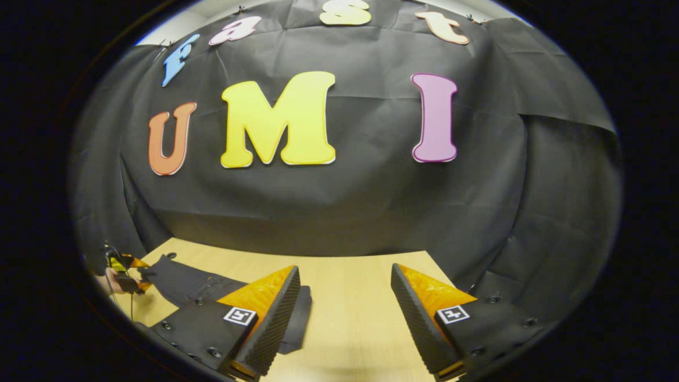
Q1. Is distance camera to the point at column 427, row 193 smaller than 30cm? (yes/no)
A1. No

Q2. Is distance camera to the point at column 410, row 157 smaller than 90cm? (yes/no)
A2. Yes

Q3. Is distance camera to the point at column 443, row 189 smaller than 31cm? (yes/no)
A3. No

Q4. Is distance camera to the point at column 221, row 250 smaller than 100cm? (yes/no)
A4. Yes

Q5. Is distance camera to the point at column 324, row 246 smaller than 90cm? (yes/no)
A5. Yes

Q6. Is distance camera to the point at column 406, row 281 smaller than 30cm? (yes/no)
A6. Yes

